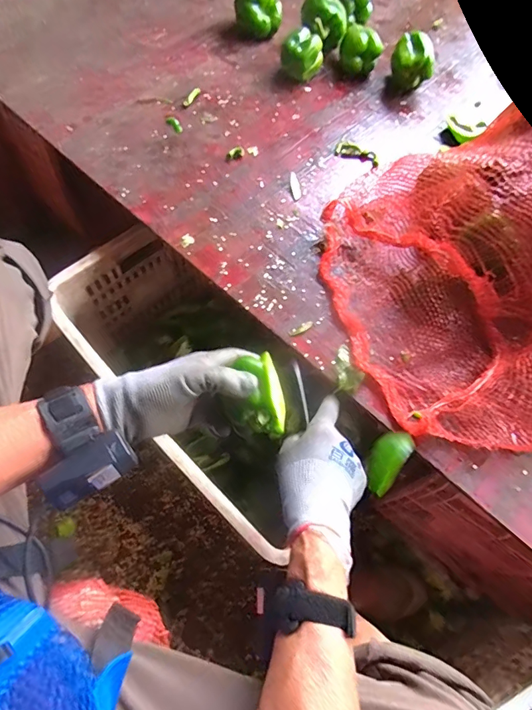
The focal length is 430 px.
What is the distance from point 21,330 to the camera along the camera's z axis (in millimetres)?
516

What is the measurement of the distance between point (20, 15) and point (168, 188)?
1.663ft

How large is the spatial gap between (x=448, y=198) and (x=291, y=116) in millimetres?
336

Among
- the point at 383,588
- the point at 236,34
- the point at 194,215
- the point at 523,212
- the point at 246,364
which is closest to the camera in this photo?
the point at 246,364

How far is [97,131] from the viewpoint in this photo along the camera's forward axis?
2.217 feet

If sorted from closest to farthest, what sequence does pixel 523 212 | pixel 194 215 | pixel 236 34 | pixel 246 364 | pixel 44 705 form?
pixel 44 705, pixel 246 364, pixel 523 212, pixel 194 215, pixel 236 34

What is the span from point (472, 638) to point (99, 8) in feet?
4.060

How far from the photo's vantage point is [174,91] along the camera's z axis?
740 millimetres

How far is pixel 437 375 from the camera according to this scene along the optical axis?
0.520 m

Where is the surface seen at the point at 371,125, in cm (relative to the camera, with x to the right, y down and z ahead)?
(17.8, -38.6, 73.2)

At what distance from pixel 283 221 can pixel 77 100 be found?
402 millimetres

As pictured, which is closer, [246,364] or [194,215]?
[246,364]

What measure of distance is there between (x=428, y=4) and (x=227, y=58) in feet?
1.542

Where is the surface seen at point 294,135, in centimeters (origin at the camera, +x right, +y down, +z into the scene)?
(4.7, -35.8, 71.2)

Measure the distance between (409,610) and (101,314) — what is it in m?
0.698

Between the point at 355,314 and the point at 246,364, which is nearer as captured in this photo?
the point at 246,364

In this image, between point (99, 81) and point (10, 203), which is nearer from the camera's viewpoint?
point (99, 81)

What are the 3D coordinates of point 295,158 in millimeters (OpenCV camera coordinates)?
(46, -306, 681)

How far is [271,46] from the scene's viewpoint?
816 mm

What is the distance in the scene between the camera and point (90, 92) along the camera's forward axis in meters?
0.712

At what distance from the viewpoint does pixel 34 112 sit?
69.1 cm

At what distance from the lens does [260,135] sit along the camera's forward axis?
0.705 meters

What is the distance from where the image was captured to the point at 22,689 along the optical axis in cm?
21.6
